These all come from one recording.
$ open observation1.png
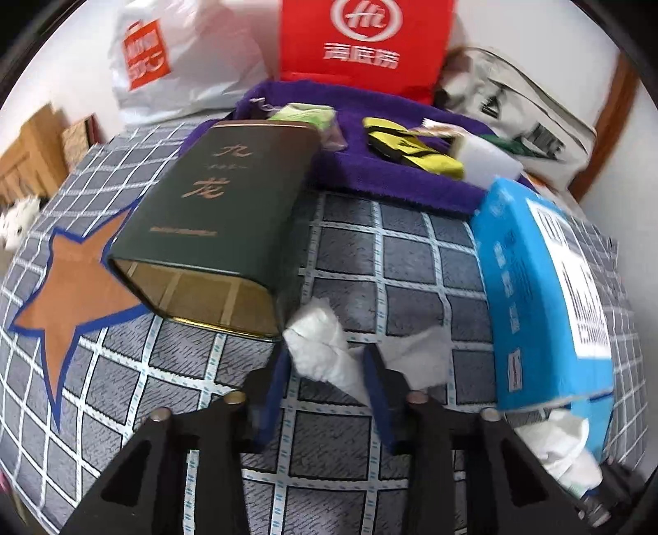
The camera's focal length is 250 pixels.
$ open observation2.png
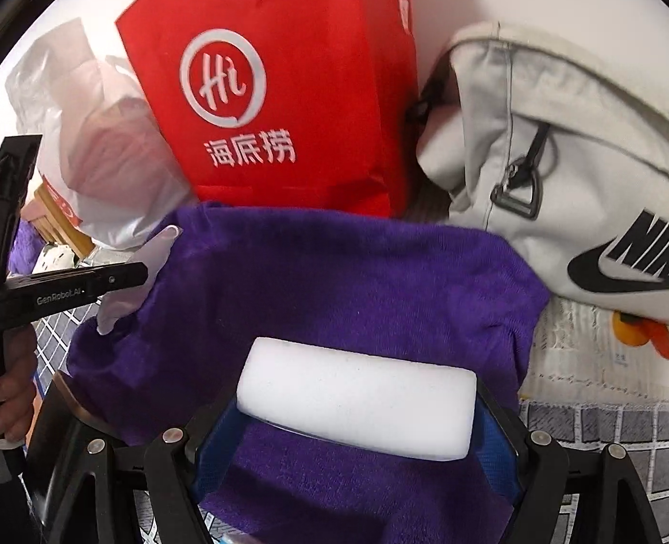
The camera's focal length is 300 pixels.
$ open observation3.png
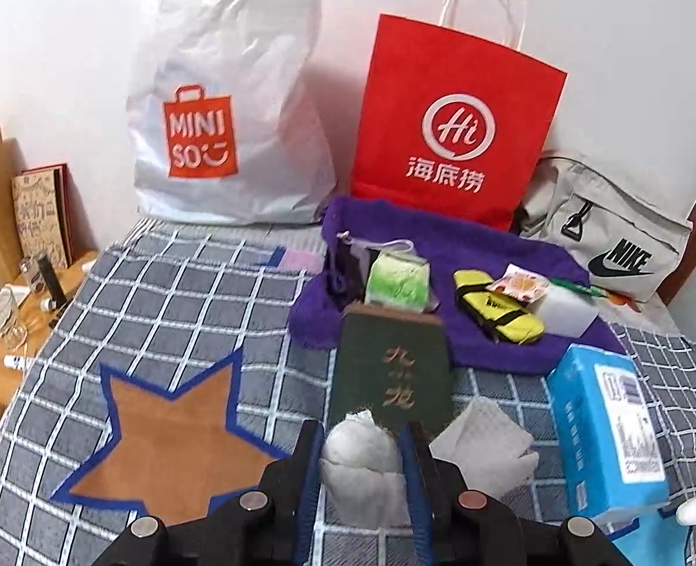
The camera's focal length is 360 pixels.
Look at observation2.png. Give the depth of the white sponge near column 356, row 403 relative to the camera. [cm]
8.0 centimeters
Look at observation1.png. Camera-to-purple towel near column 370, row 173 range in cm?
16.5 centimeters
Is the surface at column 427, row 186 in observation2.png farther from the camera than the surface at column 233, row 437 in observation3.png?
yes
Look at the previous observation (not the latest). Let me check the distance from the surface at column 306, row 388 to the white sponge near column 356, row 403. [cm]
1.6 centimeters
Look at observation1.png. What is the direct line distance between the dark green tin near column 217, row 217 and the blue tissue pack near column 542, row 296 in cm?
15.4 centimeters
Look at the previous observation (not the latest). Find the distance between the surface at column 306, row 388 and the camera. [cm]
8.5 centimeters
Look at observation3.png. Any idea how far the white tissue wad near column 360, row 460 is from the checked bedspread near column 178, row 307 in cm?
27.1 centimeters
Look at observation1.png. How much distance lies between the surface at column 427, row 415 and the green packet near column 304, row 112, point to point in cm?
24.5 centimeters
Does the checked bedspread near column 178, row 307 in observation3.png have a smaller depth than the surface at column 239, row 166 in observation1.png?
no
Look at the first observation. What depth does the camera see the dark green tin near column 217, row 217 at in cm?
8.4 centimeters
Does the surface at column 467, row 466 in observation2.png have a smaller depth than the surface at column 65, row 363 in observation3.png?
yes
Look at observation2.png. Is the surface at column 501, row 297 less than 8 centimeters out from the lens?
no
